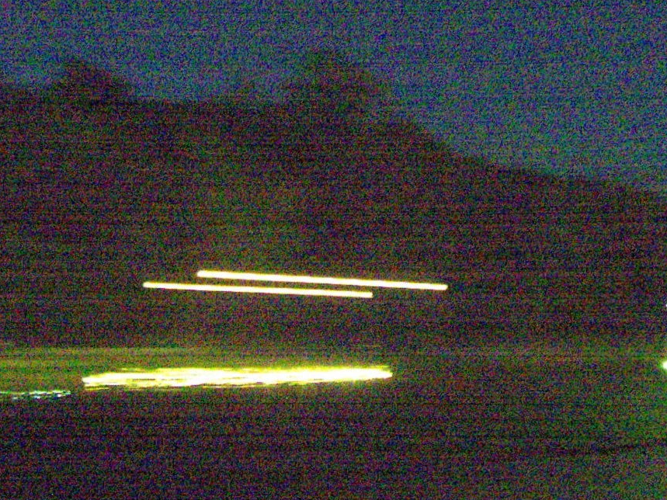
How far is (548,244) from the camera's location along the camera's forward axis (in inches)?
1963

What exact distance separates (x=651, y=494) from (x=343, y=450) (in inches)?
85.6

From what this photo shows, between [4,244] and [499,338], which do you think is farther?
[4,244]

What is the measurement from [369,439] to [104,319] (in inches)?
902

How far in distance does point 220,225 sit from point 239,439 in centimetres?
2636

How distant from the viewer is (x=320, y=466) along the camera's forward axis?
11.3 feet

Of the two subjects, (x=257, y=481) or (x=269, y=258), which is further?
(x=269, y=258)

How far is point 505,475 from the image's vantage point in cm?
396

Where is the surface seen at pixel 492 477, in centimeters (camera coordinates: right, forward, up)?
(80, 390, -112)

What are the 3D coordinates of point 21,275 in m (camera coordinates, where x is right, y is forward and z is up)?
(-10.30, 24.37, -0.76)

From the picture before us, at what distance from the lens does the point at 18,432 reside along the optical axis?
2755mm

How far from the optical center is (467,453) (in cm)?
401

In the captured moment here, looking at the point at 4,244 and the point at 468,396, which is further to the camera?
the point at 4,244

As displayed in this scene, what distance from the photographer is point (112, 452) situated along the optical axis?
293 centimetres

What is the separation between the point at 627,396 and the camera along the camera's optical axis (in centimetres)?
530

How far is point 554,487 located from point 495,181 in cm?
6415

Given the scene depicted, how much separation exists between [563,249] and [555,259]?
4.69 metres

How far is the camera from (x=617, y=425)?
485 centimetres

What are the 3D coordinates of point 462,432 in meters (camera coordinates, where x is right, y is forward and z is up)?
(0.68, 4.10, -0.94)

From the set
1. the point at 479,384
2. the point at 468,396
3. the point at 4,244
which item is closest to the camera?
the point at 468,396

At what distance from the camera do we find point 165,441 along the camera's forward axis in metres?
3.16

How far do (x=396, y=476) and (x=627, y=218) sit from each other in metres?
67.9

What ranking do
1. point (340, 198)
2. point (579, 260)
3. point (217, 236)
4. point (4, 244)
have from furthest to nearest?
point (579, 260), point (340, 198), point (217, 236), point (4, 244)
